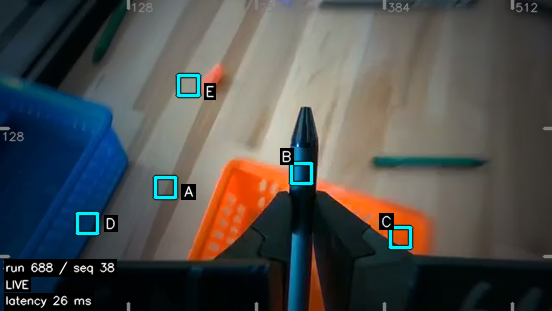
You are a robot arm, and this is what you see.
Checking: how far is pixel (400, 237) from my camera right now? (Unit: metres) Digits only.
0.146
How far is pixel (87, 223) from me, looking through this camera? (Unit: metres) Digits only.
0.182
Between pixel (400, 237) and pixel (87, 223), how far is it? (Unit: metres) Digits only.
0.193
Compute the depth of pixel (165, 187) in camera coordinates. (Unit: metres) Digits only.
0.208
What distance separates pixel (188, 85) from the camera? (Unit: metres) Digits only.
0.241
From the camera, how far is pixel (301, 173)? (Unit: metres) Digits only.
0.094
